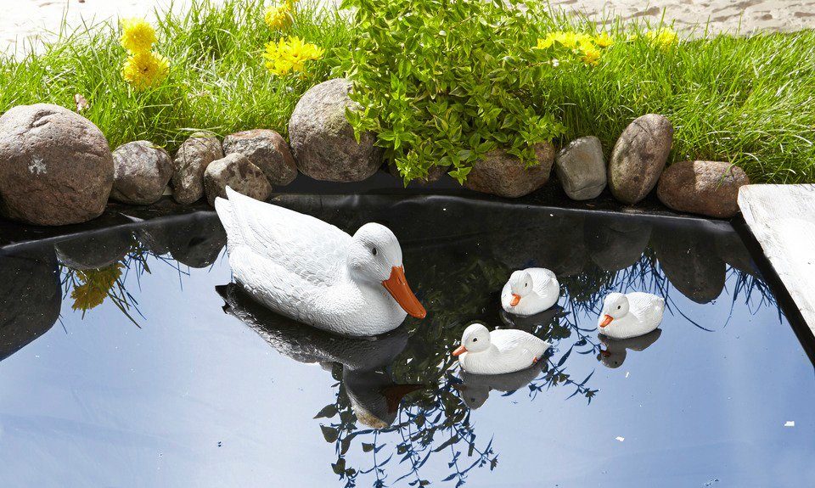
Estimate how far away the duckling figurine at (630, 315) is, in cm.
357.4
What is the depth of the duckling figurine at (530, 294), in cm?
371.9
